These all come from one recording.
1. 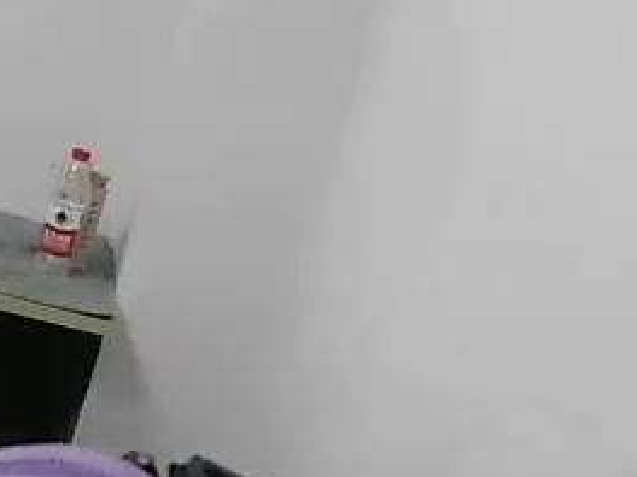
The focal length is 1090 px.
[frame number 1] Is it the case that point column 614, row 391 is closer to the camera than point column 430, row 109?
Yes.
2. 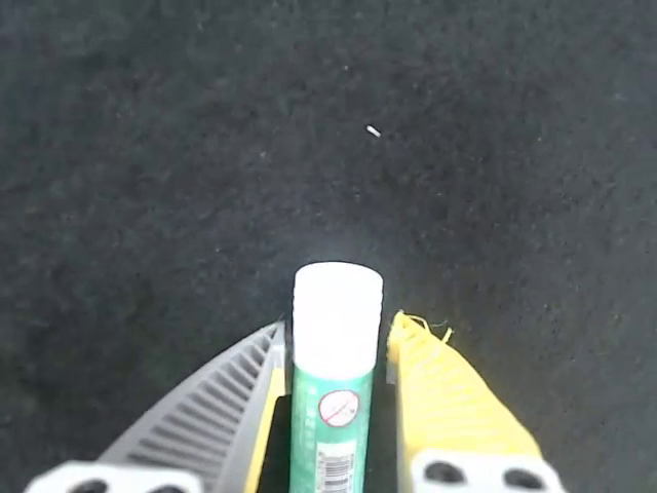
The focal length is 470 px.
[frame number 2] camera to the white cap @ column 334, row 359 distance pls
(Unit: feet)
0.4 ft.
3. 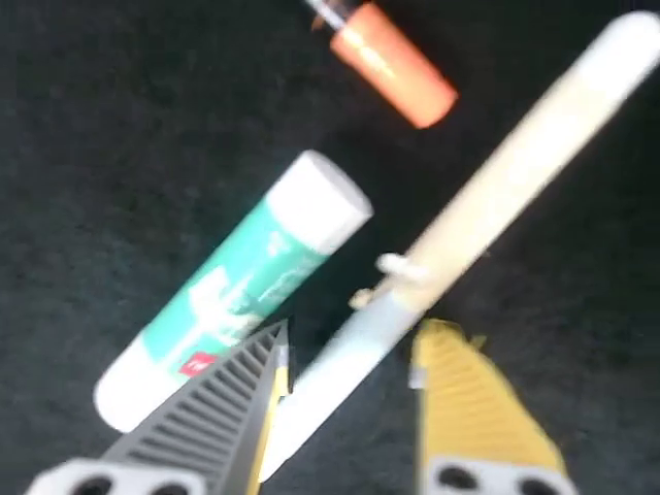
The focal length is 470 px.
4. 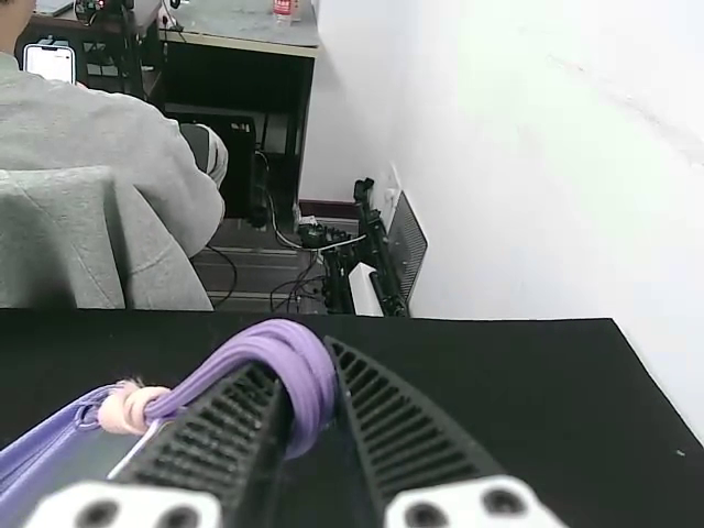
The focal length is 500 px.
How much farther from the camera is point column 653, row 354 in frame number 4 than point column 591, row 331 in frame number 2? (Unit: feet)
1.2 ft.
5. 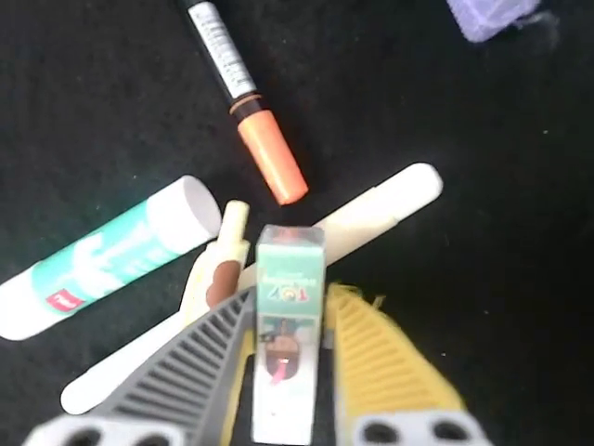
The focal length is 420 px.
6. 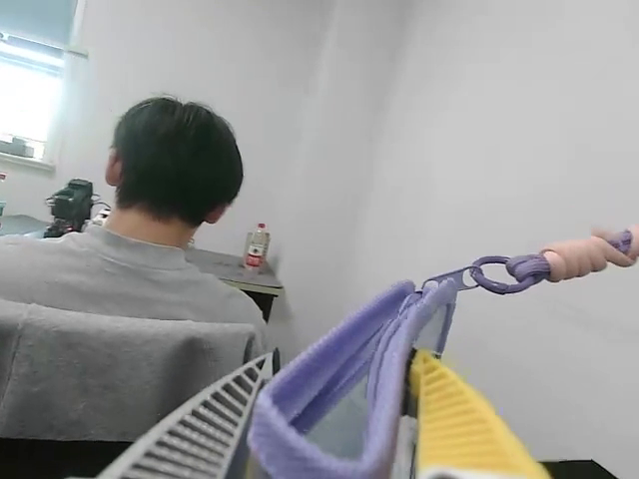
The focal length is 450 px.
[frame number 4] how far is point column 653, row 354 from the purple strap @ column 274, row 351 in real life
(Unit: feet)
1.9 ft.
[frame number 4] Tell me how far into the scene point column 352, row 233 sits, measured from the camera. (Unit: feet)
6.2 ft.
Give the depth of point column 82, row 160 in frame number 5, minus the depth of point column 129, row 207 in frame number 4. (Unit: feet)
-1.2 ft.
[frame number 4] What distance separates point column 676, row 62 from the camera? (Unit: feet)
1.8 ft.
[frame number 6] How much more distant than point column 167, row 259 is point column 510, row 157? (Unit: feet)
1.6 ft.
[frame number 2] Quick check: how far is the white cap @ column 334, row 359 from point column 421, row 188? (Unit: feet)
0.2 ft.
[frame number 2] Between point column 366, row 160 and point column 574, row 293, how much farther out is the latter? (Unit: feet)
0.1 ft.
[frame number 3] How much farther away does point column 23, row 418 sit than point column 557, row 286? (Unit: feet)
0.1 ft.
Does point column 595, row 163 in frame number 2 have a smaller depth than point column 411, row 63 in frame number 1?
Yes.
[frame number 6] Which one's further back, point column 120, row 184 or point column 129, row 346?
Point column 120, row 184.
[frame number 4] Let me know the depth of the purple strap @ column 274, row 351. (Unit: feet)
0.4 ft.
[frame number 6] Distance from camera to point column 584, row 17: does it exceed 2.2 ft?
Yes.
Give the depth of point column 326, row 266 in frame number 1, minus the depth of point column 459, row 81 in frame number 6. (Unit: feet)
0.8 ft.
